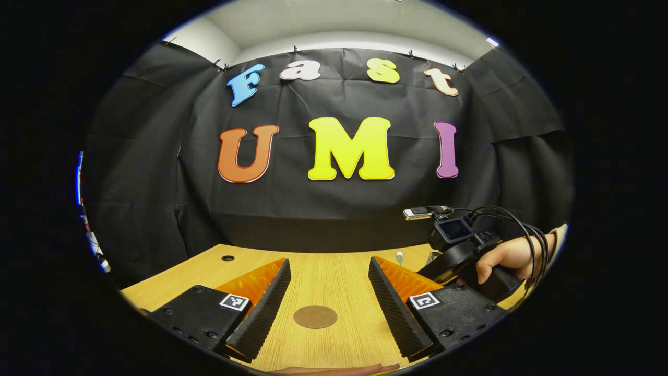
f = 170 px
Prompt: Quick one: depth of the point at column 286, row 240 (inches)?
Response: 23.9 inches

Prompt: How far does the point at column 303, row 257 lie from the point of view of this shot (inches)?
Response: 22.0 inches

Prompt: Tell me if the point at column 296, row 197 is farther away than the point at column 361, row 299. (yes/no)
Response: yes

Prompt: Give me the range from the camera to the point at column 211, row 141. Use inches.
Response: 22.7 inches

